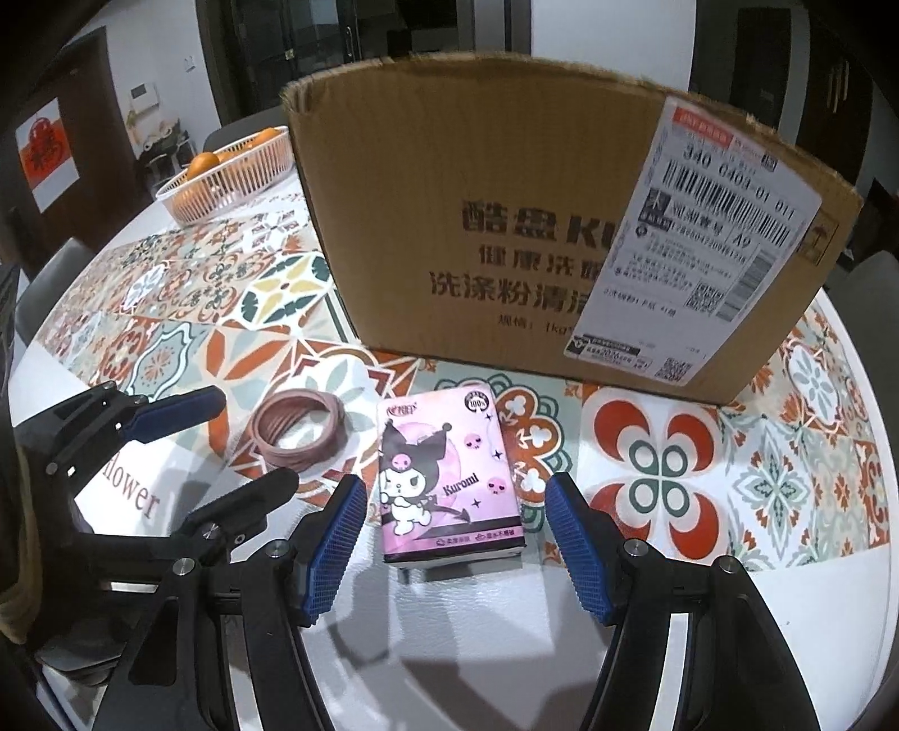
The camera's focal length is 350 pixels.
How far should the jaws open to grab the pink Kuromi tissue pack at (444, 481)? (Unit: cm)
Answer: about 4.9 centimetres
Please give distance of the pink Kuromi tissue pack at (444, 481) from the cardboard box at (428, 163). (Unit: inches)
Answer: about 4.4 inches
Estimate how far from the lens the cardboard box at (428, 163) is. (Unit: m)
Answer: about 0.097 metres
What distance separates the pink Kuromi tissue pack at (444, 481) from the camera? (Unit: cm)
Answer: about 12.5 centimetres
